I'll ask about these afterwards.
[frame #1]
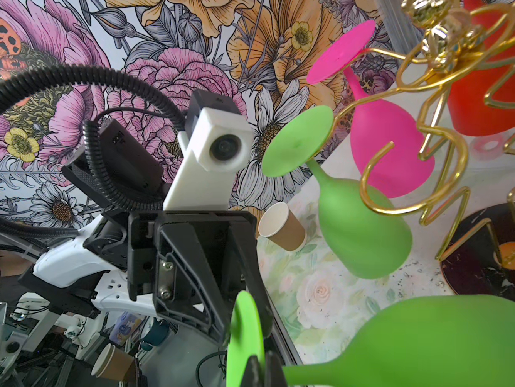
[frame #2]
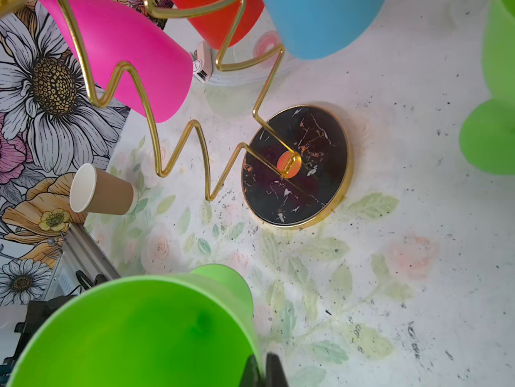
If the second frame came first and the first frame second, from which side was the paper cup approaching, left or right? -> Left.
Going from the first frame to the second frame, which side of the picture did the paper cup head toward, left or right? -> Left.
